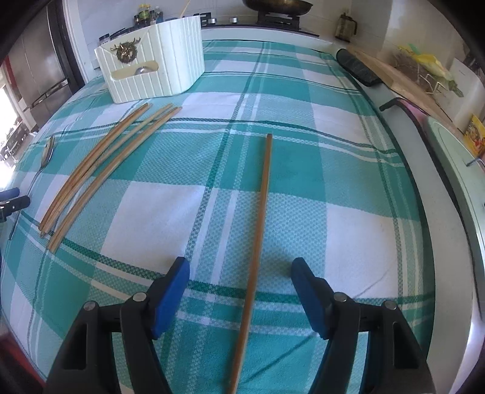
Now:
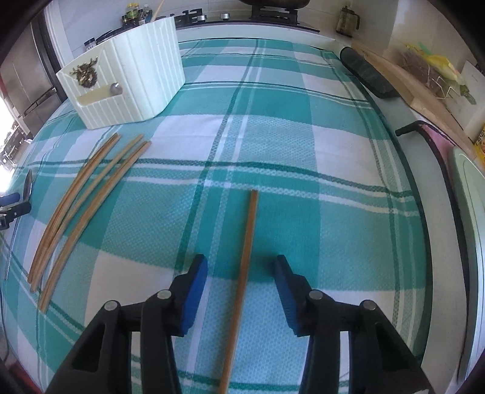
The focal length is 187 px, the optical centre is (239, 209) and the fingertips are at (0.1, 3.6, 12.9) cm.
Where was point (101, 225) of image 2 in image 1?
[134, 163]
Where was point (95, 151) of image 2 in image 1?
[125, 116]
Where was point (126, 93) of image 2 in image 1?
[161, 69]
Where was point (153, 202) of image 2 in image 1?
[186, 143]
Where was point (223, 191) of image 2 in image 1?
[245, 137]
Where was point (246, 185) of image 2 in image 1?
[263, 134]
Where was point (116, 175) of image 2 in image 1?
[150, 129]
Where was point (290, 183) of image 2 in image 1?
[296, 135]
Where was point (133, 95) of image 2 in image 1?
[167, 71]
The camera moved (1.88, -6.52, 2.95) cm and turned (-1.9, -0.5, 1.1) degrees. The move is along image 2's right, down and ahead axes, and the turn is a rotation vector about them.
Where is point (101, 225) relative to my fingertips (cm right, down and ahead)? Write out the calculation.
Match in image 1: (134, 163)
Lens distortion: too large to triangulate
Estimated depth ≈ 13.5 cm
Right of the camera ≈ -12.5 cm
Down from the camera ≈ 1.4 cm
Offset = (right, down, depth) - fingertips = (-12.5, 1.4, 13.5) - (0.1, 3.6, 12.9) = (-12.6, -2.2, 0.6) cm
Would closing now pinch that exact spot? no
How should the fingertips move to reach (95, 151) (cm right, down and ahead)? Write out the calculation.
Match in image 1: (125, 116)
Lens distortion: too large to triangulate
Estimated depth ≈ 17.9 cm
Right of the camera ≈ -18.7 cm
Down from the camera ≈ -7.6 cm
Offset = (right, down, depth) - fingertips = (-18.7, -7.6, 17.9) - (0.1, 3.6, 12.9) = (-18.8, -11.2, 5.0) cm
Would closing now pinch that exact spot? no
